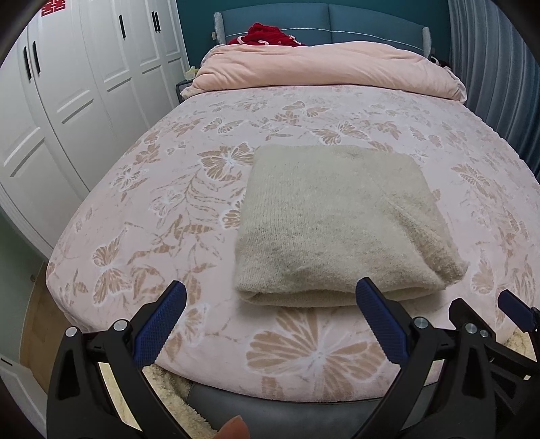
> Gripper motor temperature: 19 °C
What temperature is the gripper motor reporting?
19 °C
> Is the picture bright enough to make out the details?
Yes, the room is evenly lit and the details are clear.
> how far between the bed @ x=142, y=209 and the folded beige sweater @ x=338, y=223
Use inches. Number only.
13.0
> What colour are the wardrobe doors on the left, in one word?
White
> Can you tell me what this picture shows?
It shows a bedroom where a folded piece of knitted fabric lies on a bed with a floral cover, with black gripper parts in the foreground.
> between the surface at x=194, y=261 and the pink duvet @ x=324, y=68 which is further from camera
pink duvet @ x=324, y=68
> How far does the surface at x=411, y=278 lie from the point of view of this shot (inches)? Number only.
6.0
